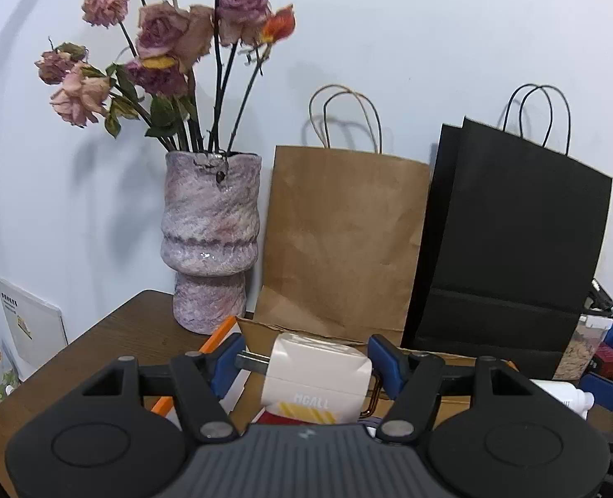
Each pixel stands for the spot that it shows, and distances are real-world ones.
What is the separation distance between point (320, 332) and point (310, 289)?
5.8cm

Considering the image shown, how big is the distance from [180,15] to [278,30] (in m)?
0.106

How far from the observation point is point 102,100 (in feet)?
0.851

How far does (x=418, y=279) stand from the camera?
0.381 metres

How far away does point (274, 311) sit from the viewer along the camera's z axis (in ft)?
1.376

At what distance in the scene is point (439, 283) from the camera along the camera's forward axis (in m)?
0.330

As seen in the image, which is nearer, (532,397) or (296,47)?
(532,397)

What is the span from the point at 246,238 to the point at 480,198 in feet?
0.924

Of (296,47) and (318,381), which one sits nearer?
(318,381)

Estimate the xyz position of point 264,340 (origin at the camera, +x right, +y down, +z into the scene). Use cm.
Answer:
(-4.7, 10.1, 33.0)

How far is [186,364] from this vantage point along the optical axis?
9.1cm

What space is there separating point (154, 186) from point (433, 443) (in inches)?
20.92

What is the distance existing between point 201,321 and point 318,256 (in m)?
0.179

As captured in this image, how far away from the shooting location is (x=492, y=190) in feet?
0.984

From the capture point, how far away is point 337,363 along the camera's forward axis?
0.115 m

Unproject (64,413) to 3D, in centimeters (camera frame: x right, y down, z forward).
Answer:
(-5.9, 3.9, 4.9)

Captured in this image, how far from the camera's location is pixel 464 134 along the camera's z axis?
0.961 ft

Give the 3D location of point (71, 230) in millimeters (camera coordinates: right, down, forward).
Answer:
(-511, -46, 531)

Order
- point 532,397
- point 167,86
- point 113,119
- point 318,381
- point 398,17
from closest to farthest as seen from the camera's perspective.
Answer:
1. point 532,397
2. point 318,381
3. point 167,86
4. point 113,119
5. point 398,17

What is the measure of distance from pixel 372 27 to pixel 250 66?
19.0 cm

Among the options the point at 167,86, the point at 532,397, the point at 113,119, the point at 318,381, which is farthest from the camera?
the point at 113,119

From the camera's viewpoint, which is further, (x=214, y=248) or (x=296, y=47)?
(x=296, y=47)

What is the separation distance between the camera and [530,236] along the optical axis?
0.983 ft
